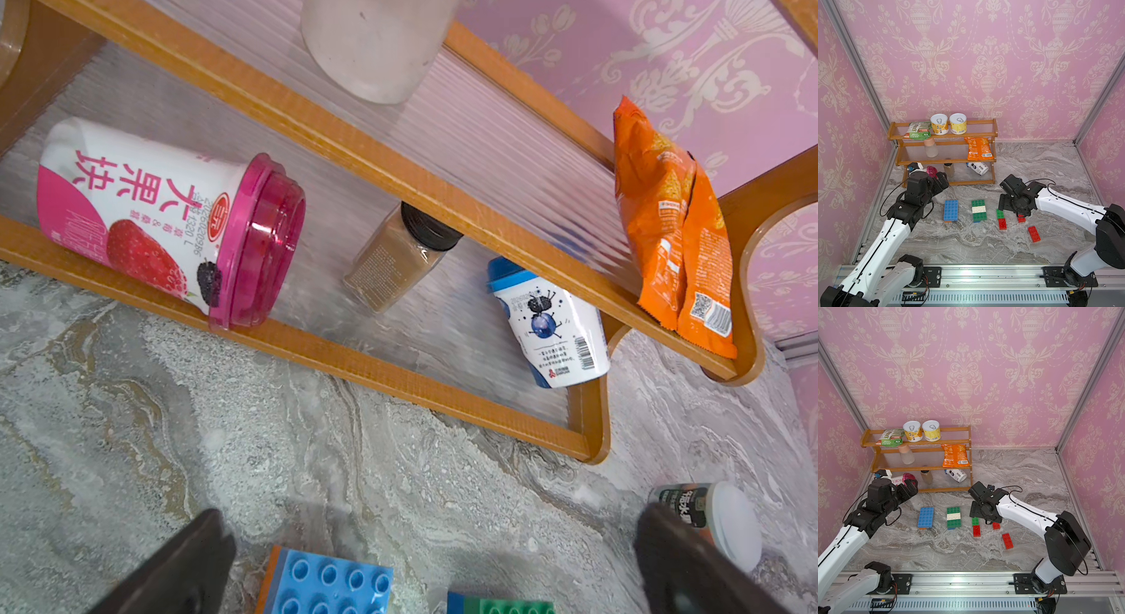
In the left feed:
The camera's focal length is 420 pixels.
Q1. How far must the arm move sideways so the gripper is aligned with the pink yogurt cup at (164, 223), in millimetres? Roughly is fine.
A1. Left 133 mm.

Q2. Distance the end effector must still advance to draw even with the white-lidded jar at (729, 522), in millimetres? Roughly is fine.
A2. 186 mm.

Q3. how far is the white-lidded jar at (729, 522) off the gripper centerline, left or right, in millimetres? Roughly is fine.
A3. Right 265 mm.

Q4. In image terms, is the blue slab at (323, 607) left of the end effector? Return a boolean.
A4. True

